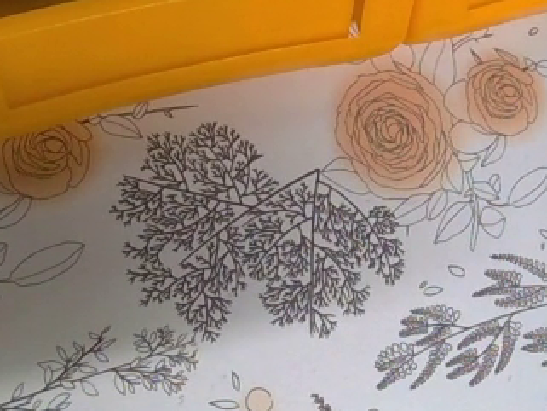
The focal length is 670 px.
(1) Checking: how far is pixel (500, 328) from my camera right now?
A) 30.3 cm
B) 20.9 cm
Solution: B
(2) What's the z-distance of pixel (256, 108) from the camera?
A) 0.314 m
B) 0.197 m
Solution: B
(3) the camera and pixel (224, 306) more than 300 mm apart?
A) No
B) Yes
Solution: A
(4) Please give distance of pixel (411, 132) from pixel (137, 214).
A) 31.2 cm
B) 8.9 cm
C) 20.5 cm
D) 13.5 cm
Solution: B
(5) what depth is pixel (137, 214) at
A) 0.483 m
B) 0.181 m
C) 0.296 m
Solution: B
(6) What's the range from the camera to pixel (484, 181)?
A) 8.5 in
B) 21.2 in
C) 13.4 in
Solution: A
